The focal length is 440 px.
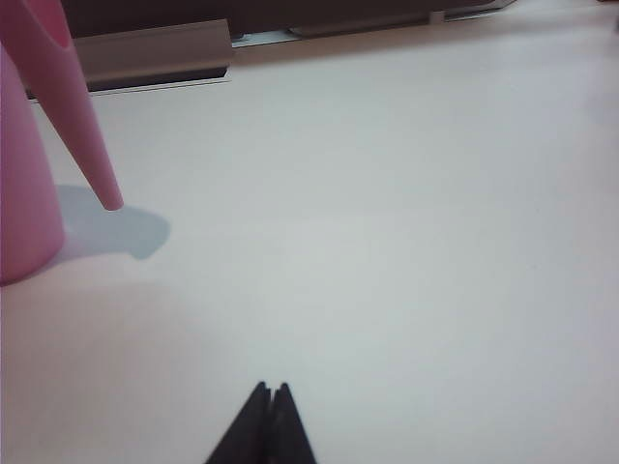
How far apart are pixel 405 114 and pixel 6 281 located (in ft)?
1.277

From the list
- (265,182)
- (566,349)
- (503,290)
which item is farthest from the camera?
(265,182)

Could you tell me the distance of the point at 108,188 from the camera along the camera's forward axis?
0.946 feet

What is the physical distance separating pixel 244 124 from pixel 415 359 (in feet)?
1.146

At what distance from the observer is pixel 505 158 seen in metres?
0.378

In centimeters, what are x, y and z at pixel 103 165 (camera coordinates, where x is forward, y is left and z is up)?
(27.8, 13.3, 4.1)

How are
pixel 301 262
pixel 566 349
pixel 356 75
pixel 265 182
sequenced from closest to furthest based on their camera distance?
pixel 566 349
pixel 301 262
pixel 265 182
pixel 356 75

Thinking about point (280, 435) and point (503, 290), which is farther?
point (503, 290)

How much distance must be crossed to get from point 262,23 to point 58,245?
511 millimetres

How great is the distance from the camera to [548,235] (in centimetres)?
29.7

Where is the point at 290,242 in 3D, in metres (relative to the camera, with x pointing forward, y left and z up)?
(0.324, 0.018, -0.009)

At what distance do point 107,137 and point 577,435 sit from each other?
0.516 m

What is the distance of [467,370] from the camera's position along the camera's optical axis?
22.7 centimetres

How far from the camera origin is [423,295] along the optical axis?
0.269m

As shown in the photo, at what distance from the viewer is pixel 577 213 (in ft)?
1.023

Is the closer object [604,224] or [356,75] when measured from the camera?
[604,224]

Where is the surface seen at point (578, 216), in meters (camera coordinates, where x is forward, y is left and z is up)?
(0.309, -0.184, 0.010)

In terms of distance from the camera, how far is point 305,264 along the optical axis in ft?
0.995

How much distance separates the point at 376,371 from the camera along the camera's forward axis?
23.2cm

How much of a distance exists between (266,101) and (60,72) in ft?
1.071

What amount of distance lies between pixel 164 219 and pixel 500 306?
0.862 feet

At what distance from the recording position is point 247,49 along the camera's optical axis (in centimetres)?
72.0
